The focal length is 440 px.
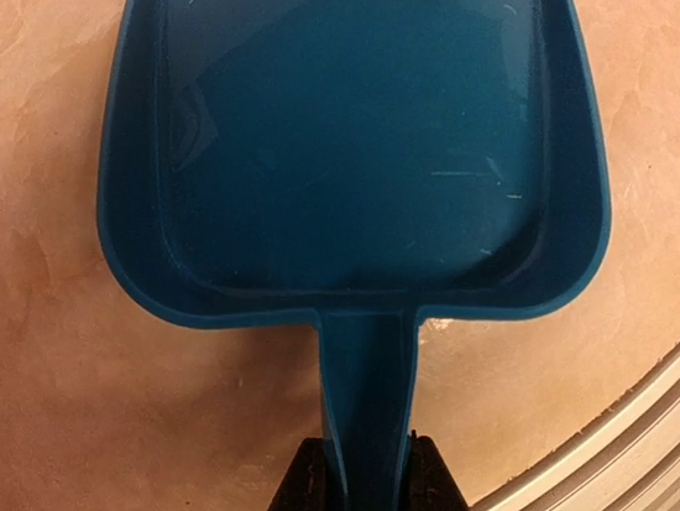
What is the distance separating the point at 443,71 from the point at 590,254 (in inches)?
2.47

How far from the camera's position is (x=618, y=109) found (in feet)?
0.38

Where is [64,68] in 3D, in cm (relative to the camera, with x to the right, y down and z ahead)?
(-8.5, -5.6, 10.7)

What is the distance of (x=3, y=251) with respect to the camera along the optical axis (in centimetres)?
11.1

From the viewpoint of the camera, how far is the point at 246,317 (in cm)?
9.0

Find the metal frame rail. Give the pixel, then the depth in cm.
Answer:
(655, 436), 12.5 cm

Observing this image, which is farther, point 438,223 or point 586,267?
point 438,223

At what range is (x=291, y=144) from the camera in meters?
0.11

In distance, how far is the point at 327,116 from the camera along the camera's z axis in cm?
11.1

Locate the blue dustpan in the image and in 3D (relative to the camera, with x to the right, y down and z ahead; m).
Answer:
(354, 139), at (0.004, -0.030, 0.112)

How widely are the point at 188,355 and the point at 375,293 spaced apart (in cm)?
5.5

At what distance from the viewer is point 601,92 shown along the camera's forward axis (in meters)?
0.11

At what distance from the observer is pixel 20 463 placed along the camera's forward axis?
0.385ft

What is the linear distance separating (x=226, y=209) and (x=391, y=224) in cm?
4.3

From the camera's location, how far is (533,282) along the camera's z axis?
0.10 m

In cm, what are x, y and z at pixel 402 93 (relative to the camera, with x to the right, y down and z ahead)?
(1.7, -4.4, 11.1)

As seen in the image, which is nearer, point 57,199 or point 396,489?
point 396,489

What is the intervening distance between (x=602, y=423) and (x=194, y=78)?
0.17 metres
